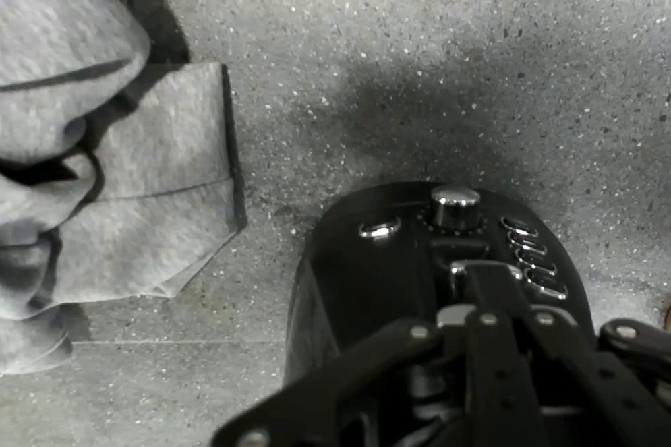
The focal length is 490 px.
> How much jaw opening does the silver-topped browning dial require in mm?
22 mm.
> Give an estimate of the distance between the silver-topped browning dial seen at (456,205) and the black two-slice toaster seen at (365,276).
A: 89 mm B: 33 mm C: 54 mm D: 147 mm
C
